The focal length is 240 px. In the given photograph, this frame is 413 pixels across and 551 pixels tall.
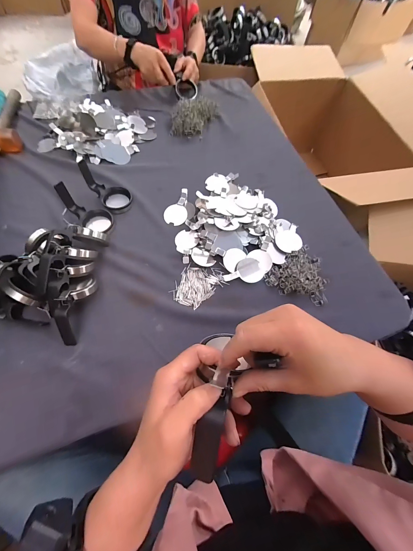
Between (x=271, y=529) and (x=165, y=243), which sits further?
(x=165, y=243)

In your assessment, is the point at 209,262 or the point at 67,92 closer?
the point at 209,262

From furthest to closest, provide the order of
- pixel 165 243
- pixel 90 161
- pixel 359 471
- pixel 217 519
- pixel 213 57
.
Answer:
pixel 213 57
pixel 90 161
pixel 165 243
pixel 217 519
pixel 359 471

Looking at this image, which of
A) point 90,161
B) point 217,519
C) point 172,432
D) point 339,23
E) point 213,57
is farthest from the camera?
point 339,23

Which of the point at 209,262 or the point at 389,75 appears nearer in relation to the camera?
the point at 209,262

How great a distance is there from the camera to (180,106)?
2.265ft

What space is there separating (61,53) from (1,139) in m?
0.749

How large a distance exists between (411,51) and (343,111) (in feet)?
1.266

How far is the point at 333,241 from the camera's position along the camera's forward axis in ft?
2.006

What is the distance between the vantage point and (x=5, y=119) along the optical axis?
68.9cm

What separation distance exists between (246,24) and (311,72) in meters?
0.361

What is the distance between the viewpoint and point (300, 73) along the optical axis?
1.072 meters

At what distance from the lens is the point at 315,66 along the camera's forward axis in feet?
3.447

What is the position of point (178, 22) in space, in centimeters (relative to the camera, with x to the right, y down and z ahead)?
(-9.9, -90.7, 85.1)

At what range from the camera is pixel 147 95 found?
823 mm

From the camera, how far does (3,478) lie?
370mm

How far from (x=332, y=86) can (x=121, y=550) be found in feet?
4.870

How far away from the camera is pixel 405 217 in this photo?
1.092 m

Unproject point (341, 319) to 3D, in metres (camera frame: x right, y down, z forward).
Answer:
(0.358, 0.117, 0.623)

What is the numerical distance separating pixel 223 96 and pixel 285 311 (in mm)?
925

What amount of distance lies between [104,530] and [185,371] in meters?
0.140

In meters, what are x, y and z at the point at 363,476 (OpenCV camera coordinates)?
(0.173, 0.222, 0.258)

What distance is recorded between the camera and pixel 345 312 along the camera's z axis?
61.0 cm
